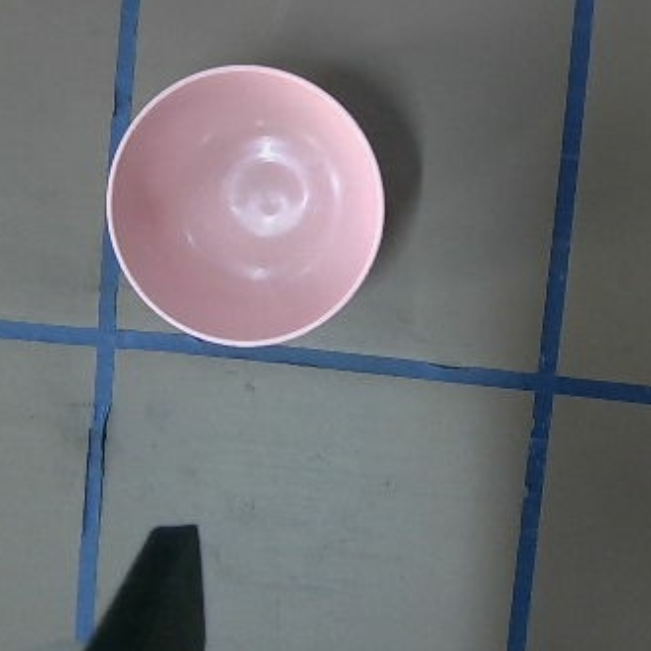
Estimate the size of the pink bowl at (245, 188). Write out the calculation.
Actual size ≈ 13.3 cm
Opposite edges: (245, 66), (245, 344)
Size in pixels = 344 − 66 = 278 px
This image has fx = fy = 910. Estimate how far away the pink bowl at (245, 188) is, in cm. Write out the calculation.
Distance from the camera = focal length × actual size ÷ size in pixels = 910 × 13.3 ÷ 278 = 43.5 cm
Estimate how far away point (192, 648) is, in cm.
14.0
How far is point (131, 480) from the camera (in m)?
0.50
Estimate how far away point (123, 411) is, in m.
0.50
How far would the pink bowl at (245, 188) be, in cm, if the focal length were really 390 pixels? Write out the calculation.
Distance from the camera = focal length × actual size ÷ size in pixels = 390 × 13.3 ÷ 278 = 18.7 cm
